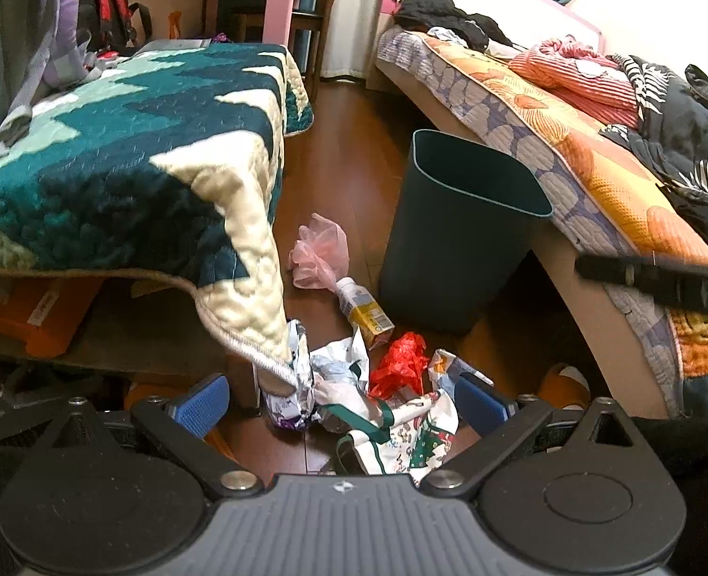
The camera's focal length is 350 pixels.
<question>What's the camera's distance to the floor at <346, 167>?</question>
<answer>100.6 cm</answer>
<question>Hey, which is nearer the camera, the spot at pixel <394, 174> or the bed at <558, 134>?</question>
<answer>The bed at <558, 134></answer>
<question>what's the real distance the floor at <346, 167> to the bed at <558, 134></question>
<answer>64.5 cm</answer>
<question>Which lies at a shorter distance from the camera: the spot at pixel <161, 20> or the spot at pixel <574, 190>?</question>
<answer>The spot at pixel <574, 190></answer>
